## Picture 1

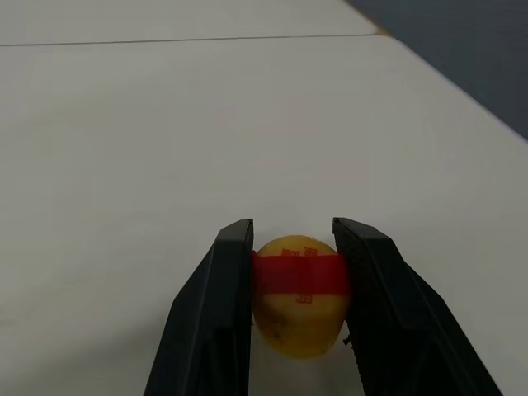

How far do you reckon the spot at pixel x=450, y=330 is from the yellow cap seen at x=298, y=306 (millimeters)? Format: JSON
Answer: {"estimate_mm": 30}
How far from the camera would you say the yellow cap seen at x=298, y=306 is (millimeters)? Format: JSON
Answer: {"estimate_mm": 75}
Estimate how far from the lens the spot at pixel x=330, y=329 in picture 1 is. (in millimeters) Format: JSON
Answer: {"estimate_mm": 78}
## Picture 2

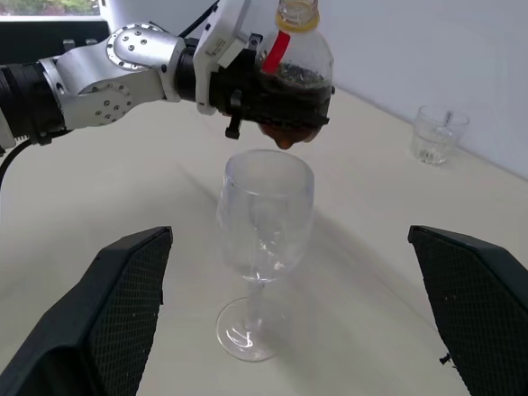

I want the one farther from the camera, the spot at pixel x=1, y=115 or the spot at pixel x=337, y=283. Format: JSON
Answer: {"estimate": "spot at pixel x=337, y=283"}
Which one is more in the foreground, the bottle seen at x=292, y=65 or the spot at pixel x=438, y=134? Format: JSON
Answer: {"estimate": "bottle seen at x=292, y=65"}
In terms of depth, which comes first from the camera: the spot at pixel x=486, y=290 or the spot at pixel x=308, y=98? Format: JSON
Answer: {"estimate": "spot at pixel x=486, y=290"}
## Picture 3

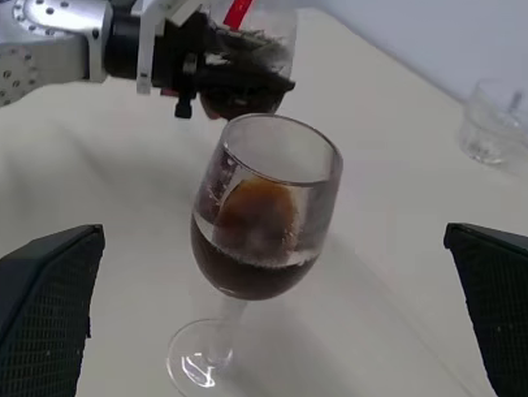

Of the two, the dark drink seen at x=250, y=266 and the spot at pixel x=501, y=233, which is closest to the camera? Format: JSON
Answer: {"estimate": "spot at pixel x=501, y=233"}
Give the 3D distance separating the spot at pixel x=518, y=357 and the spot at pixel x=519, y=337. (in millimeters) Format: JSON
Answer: {"estimate_mm": 3}
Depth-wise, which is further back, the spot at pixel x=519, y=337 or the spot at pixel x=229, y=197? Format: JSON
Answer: {"estimate": "spot at pixel x=229, y=197"}
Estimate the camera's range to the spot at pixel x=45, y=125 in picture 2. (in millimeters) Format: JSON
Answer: {"estimate_mm": 287}
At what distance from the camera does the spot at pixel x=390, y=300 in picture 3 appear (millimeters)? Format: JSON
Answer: {"estimate_mm": 429}
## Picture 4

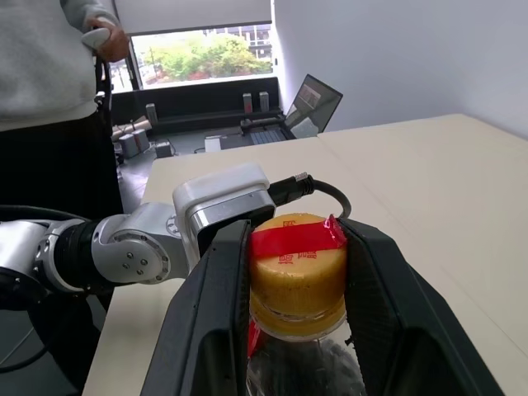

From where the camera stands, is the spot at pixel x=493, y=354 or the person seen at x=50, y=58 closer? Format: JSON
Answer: {"estimate": "spot at pixel x=493, y=354"}
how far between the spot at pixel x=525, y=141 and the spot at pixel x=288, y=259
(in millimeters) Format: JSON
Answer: {"estimate_mm": 804}
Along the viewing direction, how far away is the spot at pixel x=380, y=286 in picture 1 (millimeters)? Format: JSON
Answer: {"estimate_mm": 65}
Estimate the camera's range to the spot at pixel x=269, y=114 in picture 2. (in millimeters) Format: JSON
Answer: {"estimate_mm": 309}
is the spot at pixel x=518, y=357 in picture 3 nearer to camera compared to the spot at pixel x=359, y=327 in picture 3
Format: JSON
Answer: {"estimate": true}
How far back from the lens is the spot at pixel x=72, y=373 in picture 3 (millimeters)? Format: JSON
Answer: {"estimate_mm": 82}
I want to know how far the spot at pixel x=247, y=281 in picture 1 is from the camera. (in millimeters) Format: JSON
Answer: {"estimate_mm": 78}
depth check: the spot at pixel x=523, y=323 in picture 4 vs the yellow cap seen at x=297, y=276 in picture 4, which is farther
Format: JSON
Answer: {"estimate": "spot at pixel x=523, y=323 in picture 4"}
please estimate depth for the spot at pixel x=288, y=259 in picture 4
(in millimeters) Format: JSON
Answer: {"estimate_mm": 83}
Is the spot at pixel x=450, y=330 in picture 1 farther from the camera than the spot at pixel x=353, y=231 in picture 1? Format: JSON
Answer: {"estimate": false}
